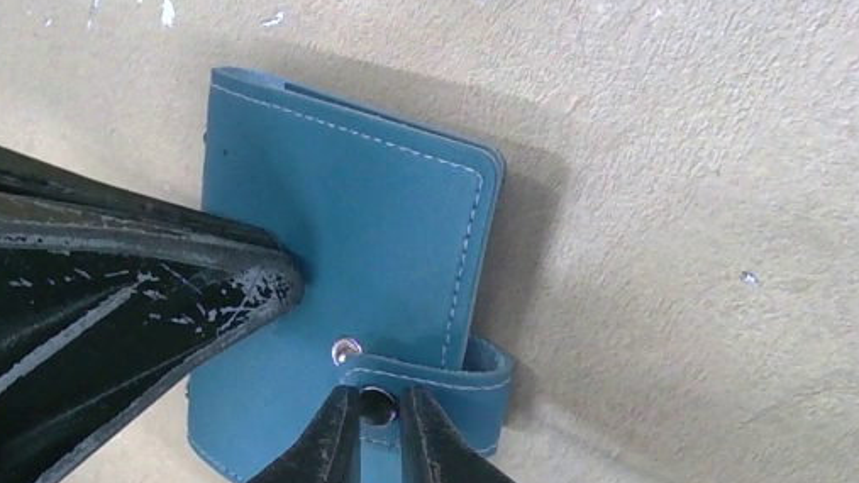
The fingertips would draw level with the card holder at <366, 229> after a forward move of three centimetres.
